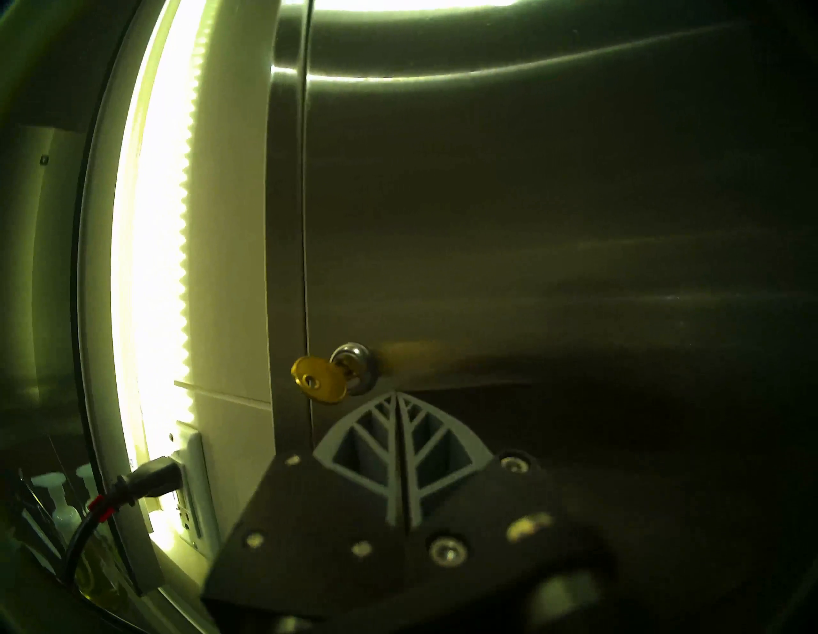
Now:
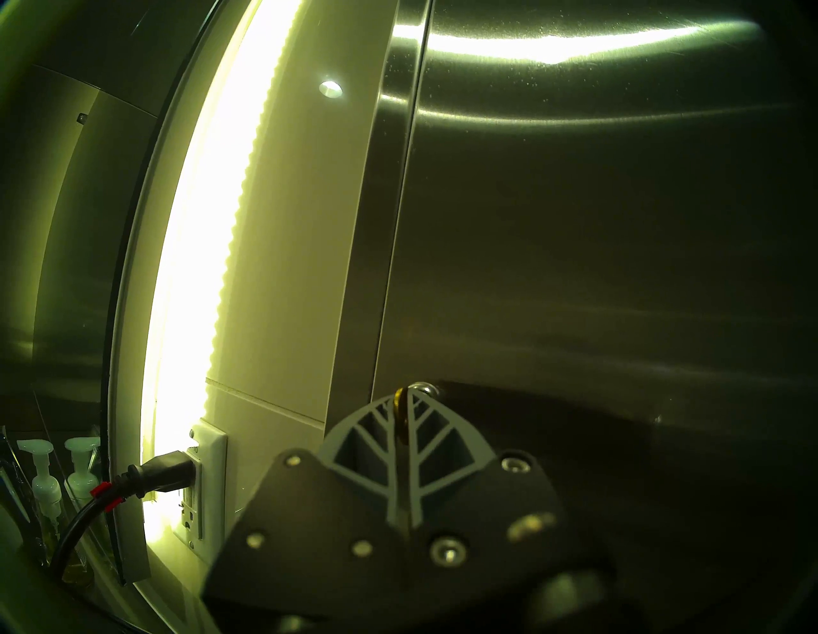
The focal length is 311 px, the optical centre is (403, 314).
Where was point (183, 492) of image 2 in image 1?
[177, 496]
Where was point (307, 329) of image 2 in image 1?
[244, 317]
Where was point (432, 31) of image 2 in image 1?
out of view
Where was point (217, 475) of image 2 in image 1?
[200, 473]
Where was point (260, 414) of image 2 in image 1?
[222, 408]
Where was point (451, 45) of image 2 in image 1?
[334, 2]
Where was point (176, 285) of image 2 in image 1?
[133, 298]
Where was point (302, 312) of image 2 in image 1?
[237, 301]
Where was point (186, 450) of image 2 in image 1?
[171, 454]
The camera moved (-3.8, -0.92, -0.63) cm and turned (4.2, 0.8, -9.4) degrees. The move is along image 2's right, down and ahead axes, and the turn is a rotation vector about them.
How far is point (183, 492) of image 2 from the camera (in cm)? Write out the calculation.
Same point in image 1: (177, 496)
Lens distortion: too large to triangulate
Estimated depth ≈ 20.9 cm
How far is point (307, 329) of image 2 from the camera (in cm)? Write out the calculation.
Same point in image 1: (244, 317)
Lens distortion: small
Without the rotation = (244, 317) rotated by (-4.2, -0.8, 9.4) degrees = (238, 313)
Shift in x = 238 - 307 = -69 px
Pixels from centre = 238 - 403 = -165 px
Depth = (focal length · move right - pixels from centre · move ahead) / shift = (311 · (-3.8) - (-165) · (-0.63)) / (-69) = (-1181.8 - 103.95) / (-69) = -1285.75 / (-69) = 18.6 cm
